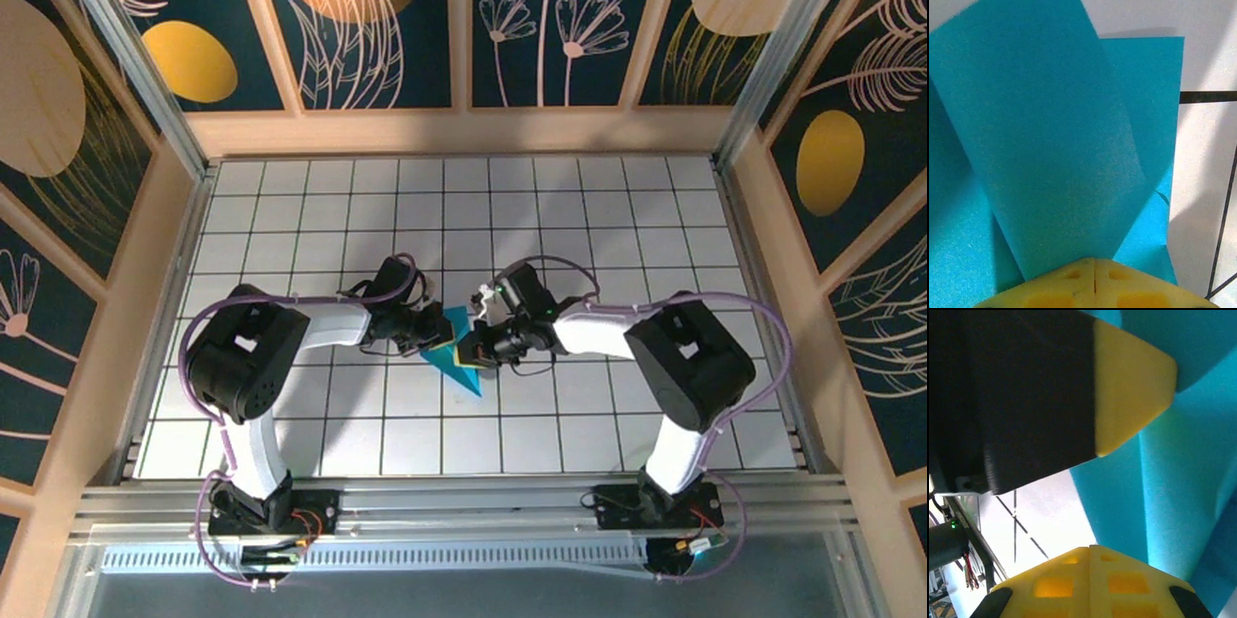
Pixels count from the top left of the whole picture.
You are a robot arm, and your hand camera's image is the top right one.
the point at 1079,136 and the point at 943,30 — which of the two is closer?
the point at 943,30

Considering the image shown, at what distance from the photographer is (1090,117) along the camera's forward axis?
73 millimetres

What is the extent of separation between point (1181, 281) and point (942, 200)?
4.36 inches

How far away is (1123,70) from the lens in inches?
3.16

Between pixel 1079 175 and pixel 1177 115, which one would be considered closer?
pixel 1079 175

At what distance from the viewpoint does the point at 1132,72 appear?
0.083m

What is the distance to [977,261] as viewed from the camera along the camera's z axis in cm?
6.9

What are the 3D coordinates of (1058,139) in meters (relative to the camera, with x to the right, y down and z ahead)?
(-0.005, -0.003, 0.069)

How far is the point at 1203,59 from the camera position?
0.104 m

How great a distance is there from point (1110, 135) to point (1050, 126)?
0.018 m

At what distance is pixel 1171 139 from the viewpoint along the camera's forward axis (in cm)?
9.9

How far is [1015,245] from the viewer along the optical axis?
70mm

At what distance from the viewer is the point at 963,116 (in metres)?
0.055

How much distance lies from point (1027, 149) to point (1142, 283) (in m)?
0.041

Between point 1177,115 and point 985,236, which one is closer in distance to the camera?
point 985,236

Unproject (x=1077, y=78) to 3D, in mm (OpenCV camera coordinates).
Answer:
(-1, -16, 68)

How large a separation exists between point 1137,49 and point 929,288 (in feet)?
0.238
